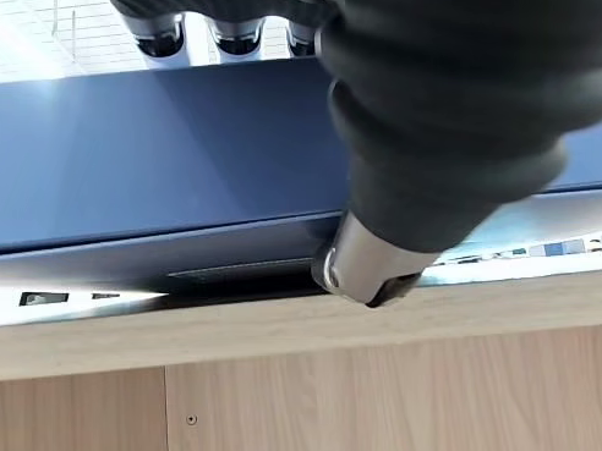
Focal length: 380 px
(1) What's the camera's distance to the spot at pixel (430, 205)? Measure in cm. Leave out the unit.
Solution: 6.2
(2) What's the camera's distance to the spot at pixel (378, 235)? Measure in cm. Leave out the unit.
Solution: 7.3
(3) What's the camera's distance to the spot at pixel (552, 362)? Measure in cm. Leave out the unit.
Solution: 44.1
(4) What's the camera's distance to the spot at pixel (425, 438)? Measure in cm. Leave out the unit.
Solution: 42.0
(5) What's the camera's distance to the spot at pixel (153, 208)? Measure in cm. Leave out the unit.
Solution: 8.0
(6) What's the camera's distance to the spot at pixel (189, 207)? Measure in cm. Leave out the unit.
Solution: 8.1
(7) What's the spatial distance between the spot at pixel (552, 362) and the spot at pixel (189, 207)? Measure in cm. Leave out the unit.
Solution: 49.2
